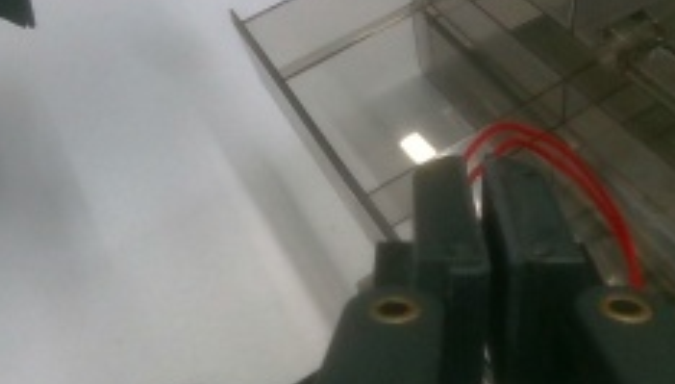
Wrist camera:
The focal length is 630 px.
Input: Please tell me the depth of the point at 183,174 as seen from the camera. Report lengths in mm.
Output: 250 millimetres
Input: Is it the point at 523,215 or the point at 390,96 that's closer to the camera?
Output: The point at 523,215
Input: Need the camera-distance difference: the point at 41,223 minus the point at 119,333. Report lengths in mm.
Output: 35 millimetres
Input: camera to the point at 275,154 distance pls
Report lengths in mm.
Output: 247 millimetres
